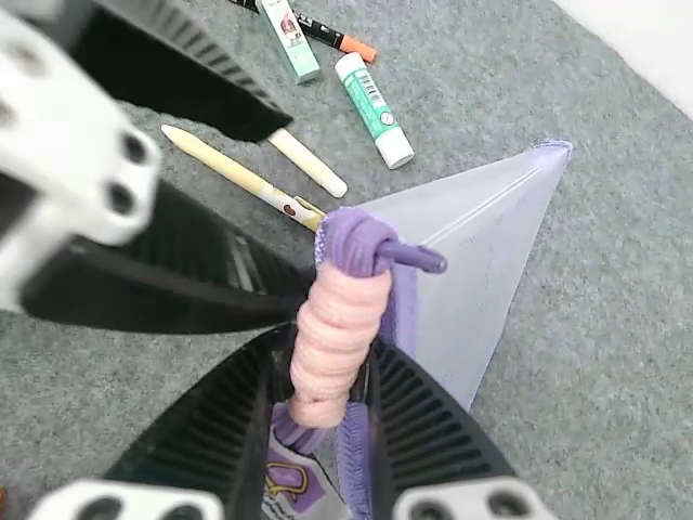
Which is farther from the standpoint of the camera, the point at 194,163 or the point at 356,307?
the point at 194,163

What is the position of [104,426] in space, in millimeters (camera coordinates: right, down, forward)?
(-118, 86, 248)

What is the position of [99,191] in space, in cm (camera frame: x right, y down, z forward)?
(-3.4, -0.9, 6.9)

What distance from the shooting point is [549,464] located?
0.31 meters

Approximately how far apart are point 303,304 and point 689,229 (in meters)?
0.42

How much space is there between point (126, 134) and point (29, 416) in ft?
0.73

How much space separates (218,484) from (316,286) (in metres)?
0.04

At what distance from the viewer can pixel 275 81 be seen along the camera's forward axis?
32.6 cm

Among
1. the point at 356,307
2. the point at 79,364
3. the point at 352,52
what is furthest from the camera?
the point at 352,52

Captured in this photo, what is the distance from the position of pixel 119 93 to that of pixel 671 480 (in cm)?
40.0

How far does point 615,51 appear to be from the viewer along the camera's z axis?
43.8 cm

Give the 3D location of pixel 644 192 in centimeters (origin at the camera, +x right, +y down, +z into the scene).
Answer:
(24.8, -5.1, 40.2)

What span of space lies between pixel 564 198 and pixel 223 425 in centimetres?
34.8

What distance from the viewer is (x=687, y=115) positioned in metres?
0.44

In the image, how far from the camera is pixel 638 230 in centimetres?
38.7

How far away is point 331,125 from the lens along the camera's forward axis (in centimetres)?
33.1

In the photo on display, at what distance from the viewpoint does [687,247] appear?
0.40 meters

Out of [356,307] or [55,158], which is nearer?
[55,158]

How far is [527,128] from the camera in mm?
383

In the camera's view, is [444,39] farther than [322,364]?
Yes

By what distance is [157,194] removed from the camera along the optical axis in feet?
0.27

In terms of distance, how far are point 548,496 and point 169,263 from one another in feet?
1.02

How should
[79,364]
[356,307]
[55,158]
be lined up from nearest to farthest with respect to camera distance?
[55,158]
[356,307]
[79,364]
